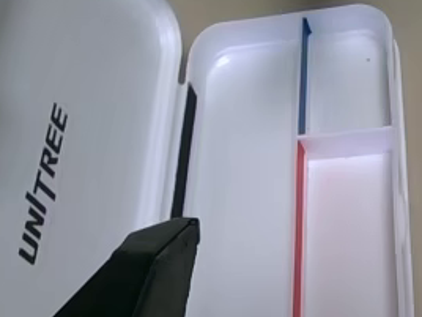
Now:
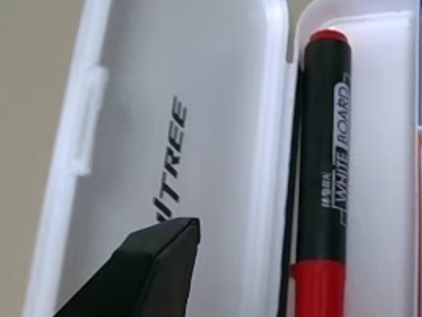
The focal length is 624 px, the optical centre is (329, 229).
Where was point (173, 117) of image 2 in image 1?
[53, 121]
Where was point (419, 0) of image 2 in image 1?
[303, 28]
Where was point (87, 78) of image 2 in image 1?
out of view
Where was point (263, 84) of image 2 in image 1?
[154, 102]
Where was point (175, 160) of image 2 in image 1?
[53, 160]
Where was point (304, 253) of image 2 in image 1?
hidden
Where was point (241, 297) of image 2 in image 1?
hidden
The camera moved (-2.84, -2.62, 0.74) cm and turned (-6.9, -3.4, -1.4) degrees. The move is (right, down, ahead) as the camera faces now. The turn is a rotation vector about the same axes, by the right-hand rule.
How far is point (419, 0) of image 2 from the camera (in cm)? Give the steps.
Match in image 1: (303, 28)
Lens distortion: small
Without the rotation = (303, 28) rotated by (6.9, 3.4, 1.4) degrees = (346, -59)
Disparity in x = 346 - 419 = -73 px
Pixels from centre = 346 - 329 = 17 px
Depth = (focal length * move right - pixels from centre * move ahead) / disparity = (624 * (-2.84) - 17 * 0.74) / (-73) = (-1772.16 - 12.58) / (-73) = -1784.74 / (-73) = 24.4 cm
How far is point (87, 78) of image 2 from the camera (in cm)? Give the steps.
Match in image 1: out of view, so can't triangulate
Estimated depth: about 15.1 cm
